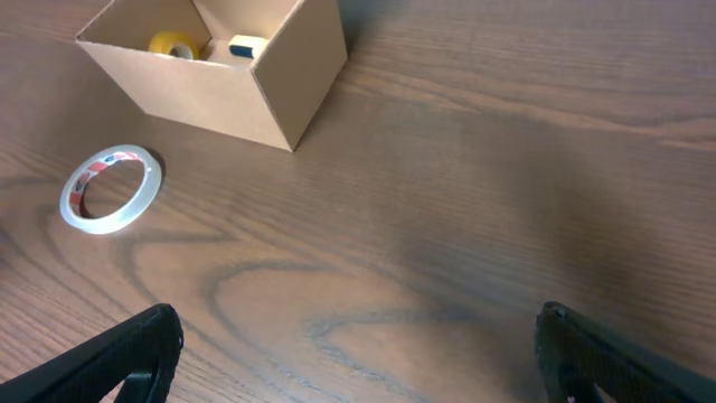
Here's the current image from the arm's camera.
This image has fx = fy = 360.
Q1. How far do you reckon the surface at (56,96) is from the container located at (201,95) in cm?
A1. 27 cm

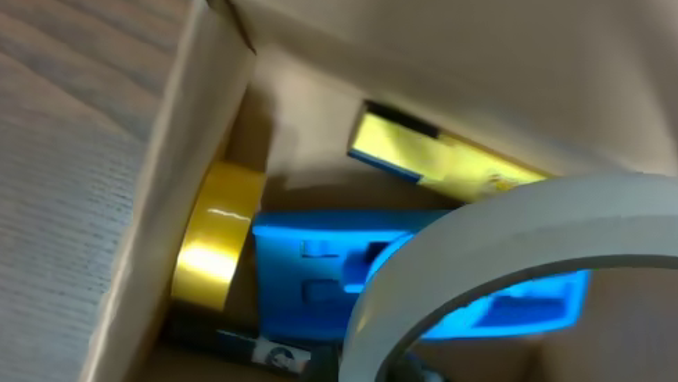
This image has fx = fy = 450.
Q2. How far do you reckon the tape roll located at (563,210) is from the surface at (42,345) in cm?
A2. 22 cm

